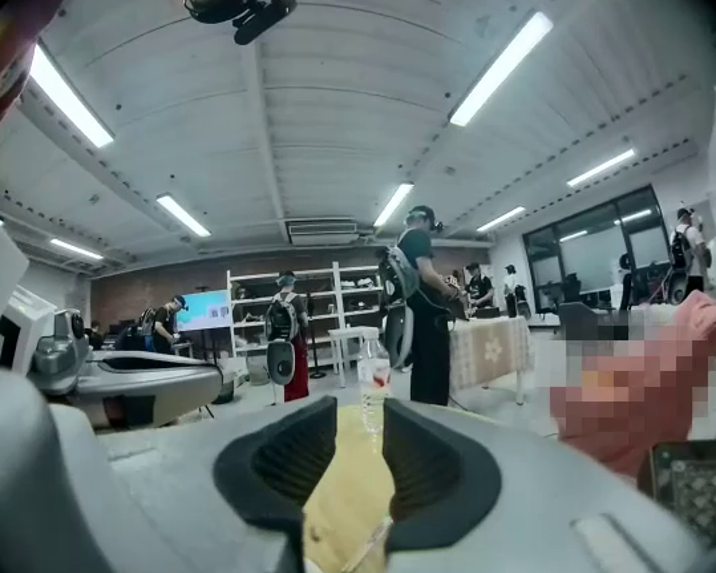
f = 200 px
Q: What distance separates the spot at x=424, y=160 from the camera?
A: ~235 centimeters
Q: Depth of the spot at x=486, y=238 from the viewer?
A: ~493 centimeters
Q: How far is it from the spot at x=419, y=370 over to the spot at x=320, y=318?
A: ~257 centimeters
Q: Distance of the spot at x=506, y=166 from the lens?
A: ~245 centimeters
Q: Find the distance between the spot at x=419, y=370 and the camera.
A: ~127 centimeters
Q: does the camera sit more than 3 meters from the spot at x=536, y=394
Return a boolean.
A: False
